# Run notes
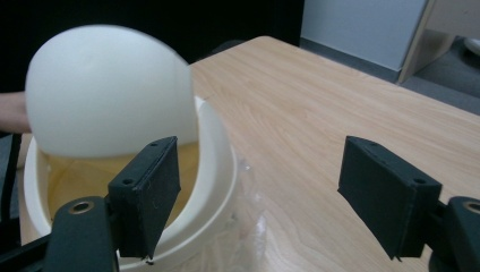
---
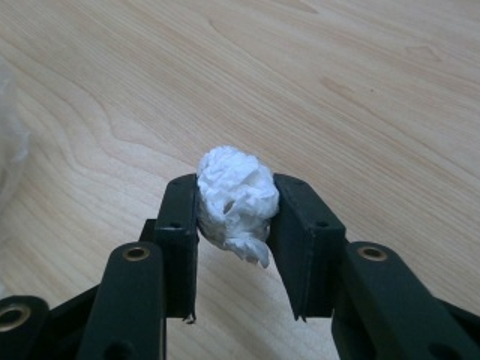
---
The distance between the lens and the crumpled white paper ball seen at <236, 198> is 0.088 m.
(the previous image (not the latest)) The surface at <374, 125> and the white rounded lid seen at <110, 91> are 0.383 m apart.
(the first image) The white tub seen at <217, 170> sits 0.144 m from the camera.
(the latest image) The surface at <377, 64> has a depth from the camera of 0.216 m.
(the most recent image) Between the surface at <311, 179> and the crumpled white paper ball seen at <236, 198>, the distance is 0.096 m.
